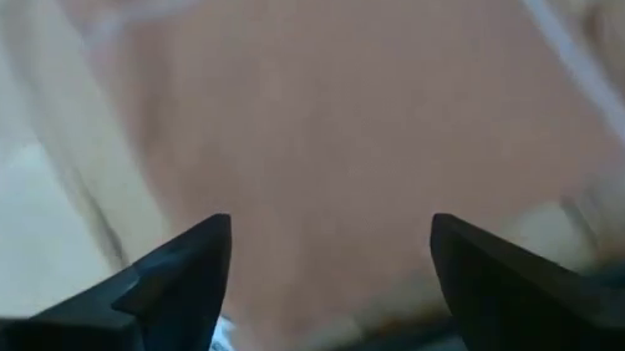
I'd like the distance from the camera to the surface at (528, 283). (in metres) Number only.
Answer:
0.073
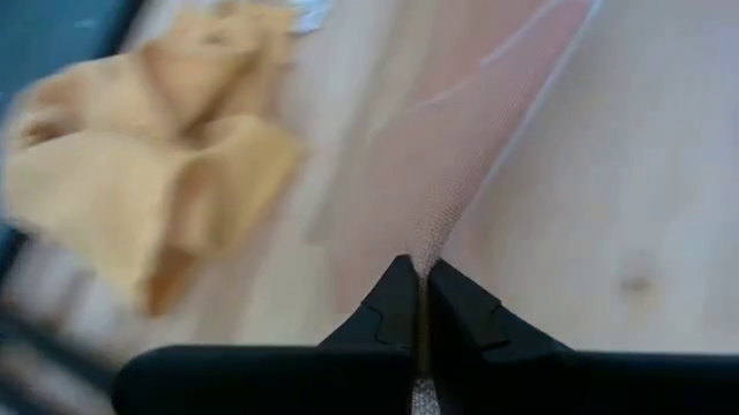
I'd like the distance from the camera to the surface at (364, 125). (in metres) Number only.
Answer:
0.327
